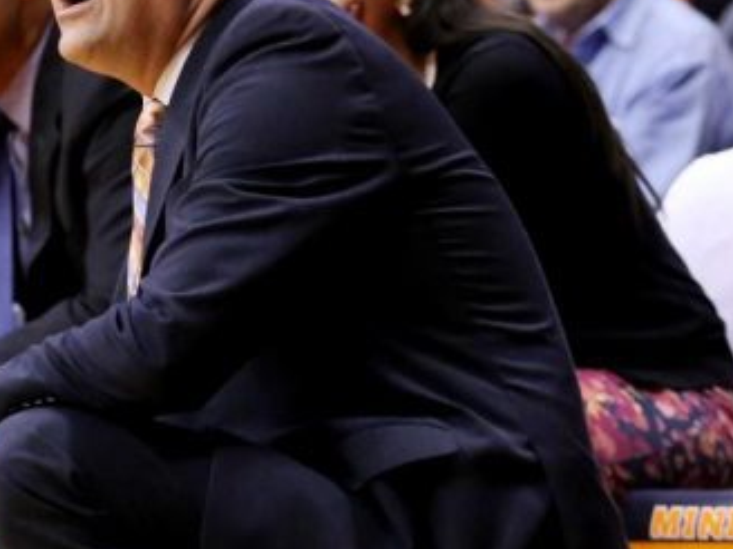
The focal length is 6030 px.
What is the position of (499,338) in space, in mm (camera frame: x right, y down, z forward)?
(142, 68, 6440)

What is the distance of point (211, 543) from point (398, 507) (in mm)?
220

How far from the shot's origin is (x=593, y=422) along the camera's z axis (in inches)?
331

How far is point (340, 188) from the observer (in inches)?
247

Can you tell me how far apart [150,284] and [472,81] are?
231 cm

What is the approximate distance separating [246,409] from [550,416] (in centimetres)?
32

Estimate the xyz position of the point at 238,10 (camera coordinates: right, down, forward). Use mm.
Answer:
(-144, -296, 6759)

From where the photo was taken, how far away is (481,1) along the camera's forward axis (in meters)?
8.94

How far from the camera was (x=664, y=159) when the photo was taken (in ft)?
39.7

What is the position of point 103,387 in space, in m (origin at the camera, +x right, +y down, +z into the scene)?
(-0.27, 0.11, 6.09)

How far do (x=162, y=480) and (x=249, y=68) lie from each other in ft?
1.71

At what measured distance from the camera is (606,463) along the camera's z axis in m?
8.45

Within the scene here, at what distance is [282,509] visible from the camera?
6.09 metres

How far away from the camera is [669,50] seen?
12175 mm

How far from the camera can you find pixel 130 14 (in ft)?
22.1

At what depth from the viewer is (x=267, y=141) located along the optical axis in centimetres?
625

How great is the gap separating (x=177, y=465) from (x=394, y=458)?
0.75ft
